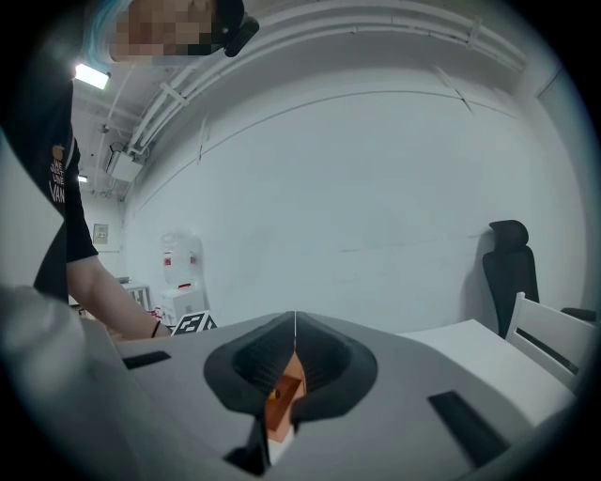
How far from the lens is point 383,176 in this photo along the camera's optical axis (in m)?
0.662

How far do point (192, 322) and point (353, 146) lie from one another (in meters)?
1.012

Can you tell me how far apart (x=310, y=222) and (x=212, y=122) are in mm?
1680

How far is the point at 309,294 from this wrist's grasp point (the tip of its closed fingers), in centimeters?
70.0

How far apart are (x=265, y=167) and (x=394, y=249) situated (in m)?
0.924

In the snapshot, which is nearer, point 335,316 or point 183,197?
point 335,316

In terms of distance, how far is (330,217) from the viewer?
0.743 meters

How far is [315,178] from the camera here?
775 millimetres

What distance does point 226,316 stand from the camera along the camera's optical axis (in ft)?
3.072

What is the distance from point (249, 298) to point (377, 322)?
2.590ft

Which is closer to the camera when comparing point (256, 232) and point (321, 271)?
point (321, 271)

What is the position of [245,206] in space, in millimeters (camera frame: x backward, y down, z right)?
(-913, -232, -362)

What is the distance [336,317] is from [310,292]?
19.9 cm

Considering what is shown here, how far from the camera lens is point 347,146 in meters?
0.724

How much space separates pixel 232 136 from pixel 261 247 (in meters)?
1.030

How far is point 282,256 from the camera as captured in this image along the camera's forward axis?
816 mm

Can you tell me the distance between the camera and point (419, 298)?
1.883ft

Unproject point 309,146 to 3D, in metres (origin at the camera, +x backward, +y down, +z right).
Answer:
(-0.795, -0.594, 0.066)

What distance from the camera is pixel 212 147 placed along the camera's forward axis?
108.7 cm

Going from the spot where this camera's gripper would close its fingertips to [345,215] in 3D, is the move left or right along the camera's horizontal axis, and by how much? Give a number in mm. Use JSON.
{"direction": "right", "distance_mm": 250}

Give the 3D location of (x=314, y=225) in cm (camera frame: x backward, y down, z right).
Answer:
(-76.7, -7.9, 8.2)

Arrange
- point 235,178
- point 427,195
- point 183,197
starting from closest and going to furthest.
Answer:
point 427,195
point 235,178
point 183,197

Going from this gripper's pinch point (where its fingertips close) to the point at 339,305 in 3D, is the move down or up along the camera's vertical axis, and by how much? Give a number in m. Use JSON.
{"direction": "down", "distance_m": 0.298}

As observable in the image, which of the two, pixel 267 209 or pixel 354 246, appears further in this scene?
pixel 267 209

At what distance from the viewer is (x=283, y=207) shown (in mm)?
827

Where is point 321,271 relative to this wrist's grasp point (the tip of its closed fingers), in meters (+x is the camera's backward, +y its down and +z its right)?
(-0.637, 0.117, 0.128)

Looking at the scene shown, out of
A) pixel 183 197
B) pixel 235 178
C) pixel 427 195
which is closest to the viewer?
pixel 427 195
